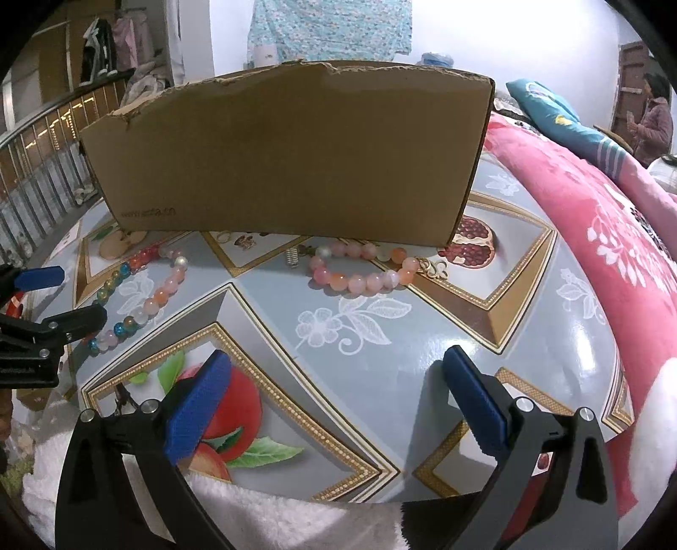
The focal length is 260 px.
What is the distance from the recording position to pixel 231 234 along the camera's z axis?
180 mm

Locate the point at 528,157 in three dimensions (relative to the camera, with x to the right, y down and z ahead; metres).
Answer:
(0.266, -0.168, 0.255)

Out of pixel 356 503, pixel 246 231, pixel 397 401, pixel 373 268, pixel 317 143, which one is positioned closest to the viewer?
pixel 356 503

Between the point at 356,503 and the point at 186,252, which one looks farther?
the point at 186,252

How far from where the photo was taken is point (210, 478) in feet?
0.26

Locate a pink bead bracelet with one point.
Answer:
[360, 275]

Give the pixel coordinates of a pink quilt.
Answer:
(593,237)

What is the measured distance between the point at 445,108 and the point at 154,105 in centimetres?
16.5

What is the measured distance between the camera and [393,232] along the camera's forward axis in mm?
163

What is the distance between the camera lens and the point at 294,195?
0.498ft

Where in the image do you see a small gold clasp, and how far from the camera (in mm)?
(436, 267), 155 mm

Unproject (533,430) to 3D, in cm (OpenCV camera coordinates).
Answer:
(5.7, 4.4, 4.9)

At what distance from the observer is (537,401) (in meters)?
0.09

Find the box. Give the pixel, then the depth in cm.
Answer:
(288,157), 13.2 cm

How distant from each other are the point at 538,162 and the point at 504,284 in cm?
25.1

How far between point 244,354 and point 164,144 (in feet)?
0.46

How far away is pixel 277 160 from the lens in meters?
0.13

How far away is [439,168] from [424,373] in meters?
0.11

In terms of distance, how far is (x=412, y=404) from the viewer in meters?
0.10

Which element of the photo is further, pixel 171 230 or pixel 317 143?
pixel 171 230

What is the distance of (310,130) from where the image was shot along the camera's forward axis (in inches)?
4.66
